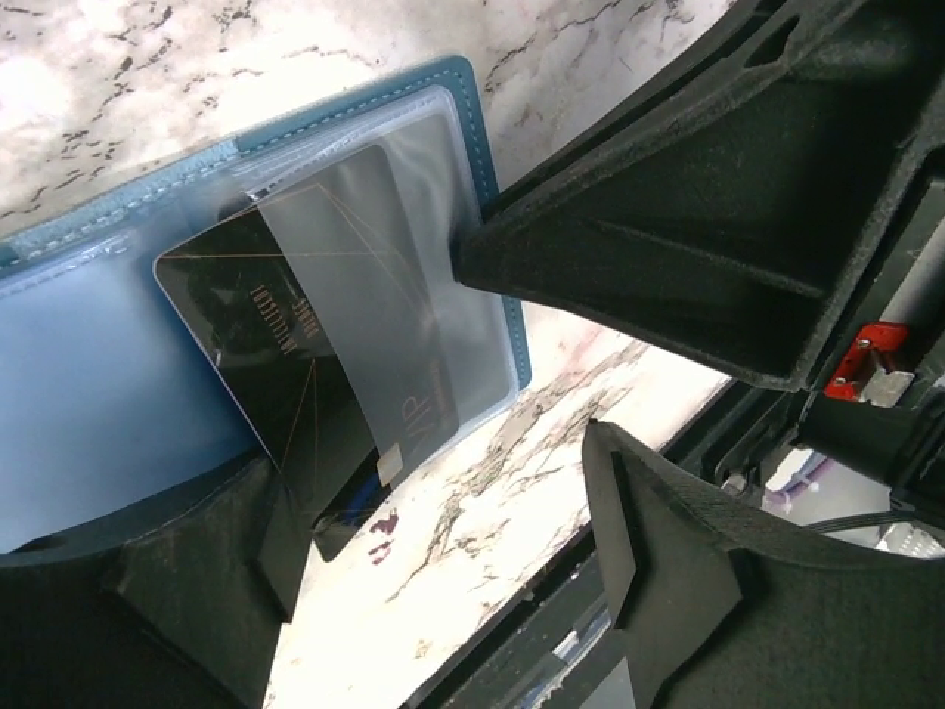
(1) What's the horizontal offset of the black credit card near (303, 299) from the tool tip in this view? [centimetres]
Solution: 3.0 cm to the left, approximately.
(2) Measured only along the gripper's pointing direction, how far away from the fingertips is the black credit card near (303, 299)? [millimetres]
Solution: Roughly 7 mm.
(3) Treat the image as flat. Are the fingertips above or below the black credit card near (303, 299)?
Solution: The fingertips appear below the black credit card near (303, 299) in the image.
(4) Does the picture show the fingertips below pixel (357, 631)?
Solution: No.
